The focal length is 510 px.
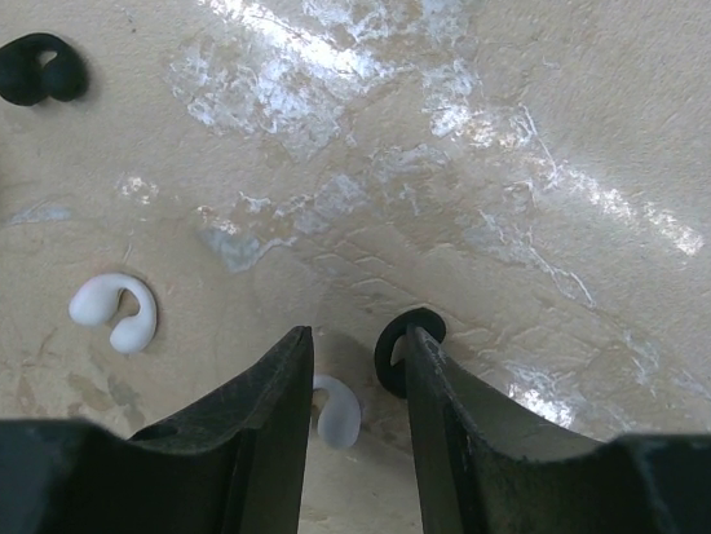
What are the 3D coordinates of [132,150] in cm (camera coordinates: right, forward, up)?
(-7.3, 16.7, 3.8)

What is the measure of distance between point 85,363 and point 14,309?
0.033 meters

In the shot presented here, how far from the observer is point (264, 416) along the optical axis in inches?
3.18

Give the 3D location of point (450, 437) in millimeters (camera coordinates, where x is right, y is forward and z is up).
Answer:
(14, 75, -25)

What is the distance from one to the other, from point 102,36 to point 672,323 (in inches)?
7.78

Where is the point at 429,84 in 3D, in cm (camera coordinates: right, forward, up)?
(2.2, 15.0, 5.4)

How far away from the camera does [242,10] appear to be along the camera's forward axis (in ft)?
0.510

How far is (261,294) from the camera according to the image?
6.59 inches

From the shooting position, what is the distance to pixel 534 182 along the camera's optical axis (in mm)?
149

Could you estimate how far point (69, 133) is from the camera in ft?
0.558

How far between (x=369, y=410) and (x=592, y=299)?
7.8cm

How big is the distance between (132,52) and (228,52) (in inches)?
1.27

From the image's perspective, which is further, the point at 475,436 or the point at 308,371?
the point at 308,371

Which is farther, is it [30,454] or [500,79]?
[500,79]

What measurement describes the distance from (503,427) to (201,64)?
0.141 m

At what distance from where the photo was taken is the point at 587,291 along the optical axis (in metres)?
0.151

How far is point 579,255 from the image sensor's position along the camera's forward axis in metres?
0.150

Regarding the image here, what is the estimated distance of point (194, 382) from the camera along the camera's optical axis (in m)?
0.176

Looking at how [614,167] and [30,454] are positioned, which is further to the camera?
[614,167]

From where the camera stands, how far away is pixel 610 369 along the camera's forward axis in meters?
0.153

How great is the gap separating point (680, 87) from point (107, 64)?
17.3cm

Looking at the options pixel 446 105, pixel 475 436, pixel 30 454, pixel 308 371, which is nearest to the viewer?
pixel 30 454

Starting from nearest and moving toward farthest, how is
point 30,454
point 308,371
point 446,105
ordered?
point 30,454, point 308,371, point 446,105
